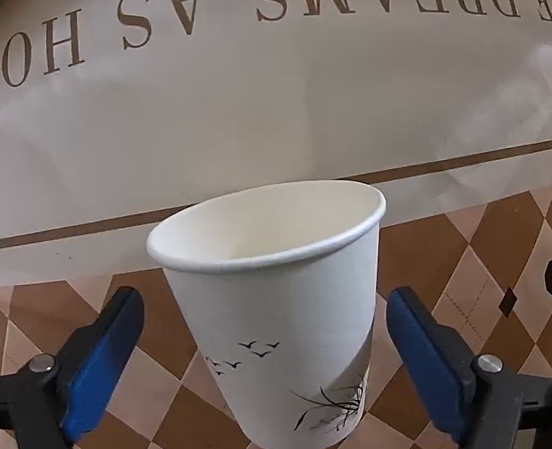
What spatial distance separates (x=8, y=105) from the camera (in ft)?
0.43

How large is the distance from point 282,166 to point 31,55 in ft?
0.45

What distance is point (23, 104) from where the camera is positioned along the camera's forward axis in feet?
0.44

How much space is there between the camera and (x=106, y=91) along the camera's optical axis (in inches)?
5.40

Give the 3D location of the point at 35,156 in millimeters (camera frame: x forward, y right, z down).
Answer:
(139, -114, -30)

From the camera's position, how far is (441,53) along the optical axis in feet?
0.48

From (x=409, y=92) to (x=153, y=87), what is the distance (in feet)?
0.38

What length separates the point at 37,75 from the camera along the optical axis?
0.432 ft

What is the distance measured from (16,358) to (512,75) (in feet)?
1.06

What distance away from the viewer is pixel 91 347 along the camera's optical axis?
2.94 inches

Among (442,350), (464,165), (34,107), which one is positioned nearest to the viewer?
(442,350)

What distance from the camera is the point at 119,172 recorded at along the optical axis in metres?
0.14

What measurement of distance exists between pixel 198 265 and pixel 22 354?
6.33 inches

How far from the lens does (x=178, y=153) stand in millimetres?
146

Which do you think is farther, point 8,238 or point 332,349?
point 8,238

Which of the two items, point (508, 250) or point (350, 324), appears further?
point (508, 250)

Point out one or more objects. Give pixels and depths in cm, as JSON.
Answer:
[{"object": "white paper cup", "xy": [279, 316], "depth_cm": 8.6}, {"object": "checkered tablecloth", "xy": [522, 238], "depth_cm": 16.9}]

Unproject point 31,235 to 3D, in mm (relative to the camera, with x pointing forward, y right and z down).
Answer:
(146, -120, 8)
